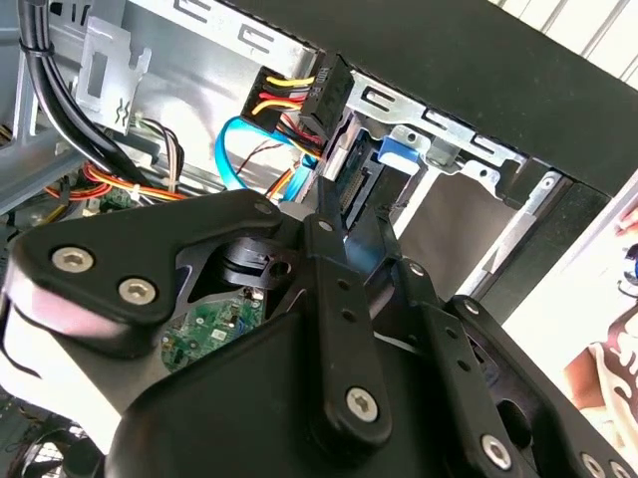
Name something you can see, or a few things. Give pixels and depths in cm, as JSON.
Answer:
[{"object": "black power plug", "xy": [321, 92], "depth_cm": 12.5}, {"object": "disk", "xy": [356, 174], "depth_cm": 17.7}]

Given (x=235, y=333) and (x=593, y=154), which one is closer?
(x=593, y=154)

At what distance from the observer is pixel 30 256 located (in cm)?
6.4

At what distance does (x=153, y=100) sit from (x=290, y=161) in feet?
0.380

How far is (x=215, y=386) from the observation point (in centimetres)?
6.3

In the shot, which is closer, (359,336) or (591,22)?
(359,336)

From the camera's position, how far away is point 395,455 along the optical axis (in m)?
0.065

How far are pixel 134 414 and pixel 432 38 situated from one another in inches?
5.24

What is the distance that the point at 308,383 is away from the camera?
0.069 metres

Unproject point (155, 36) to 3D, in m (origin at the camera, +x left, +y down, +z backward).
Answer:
(0.117, -0.144, -0.281)

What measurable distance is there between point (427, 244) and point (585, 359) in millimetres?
539

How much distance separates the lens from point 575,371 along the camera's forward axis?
2.107ft

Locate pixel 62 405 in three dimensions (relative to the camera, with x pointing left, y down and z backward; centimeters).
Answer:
(4.7, 3.1, -7.1)

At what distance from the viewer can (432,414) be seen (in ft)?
0.248

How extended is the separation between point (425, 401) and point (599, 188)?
0.130m

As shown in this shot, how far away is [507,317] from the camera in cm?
18.6

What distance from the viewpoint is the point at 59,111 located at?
18.5 cm

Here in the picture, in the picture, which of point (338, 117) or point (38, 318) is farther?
point (338, 117)
